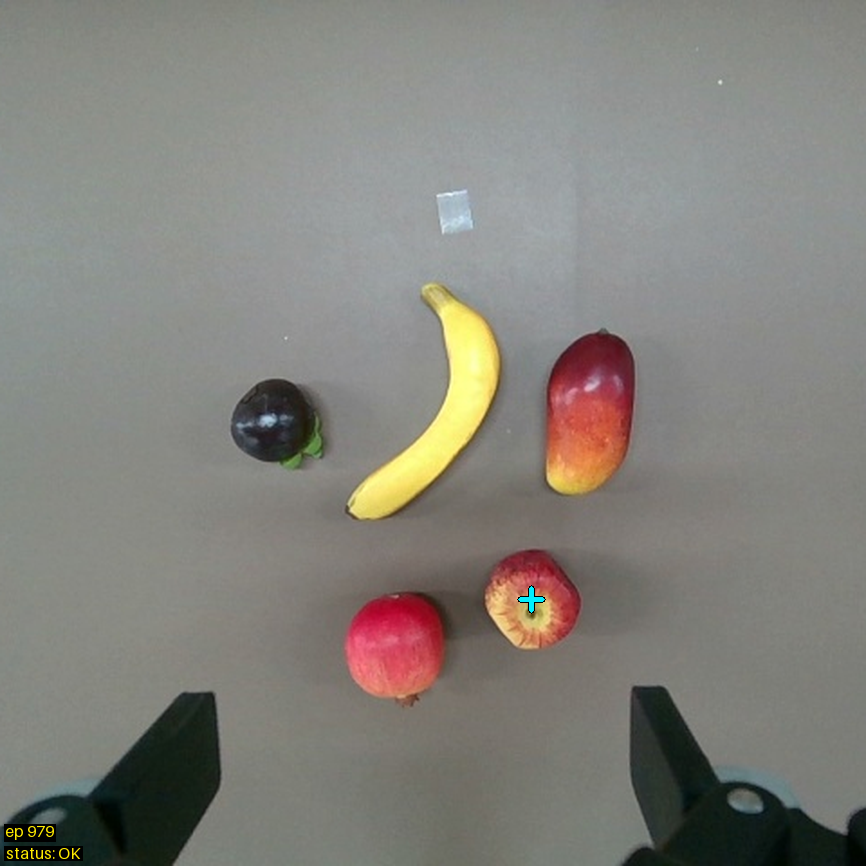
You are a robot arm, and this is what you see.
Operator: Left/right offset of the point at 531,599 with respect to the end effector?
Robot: 5.2cm to the right.
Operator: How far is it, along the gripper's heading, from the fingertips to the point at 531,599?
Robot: 34.0cm.
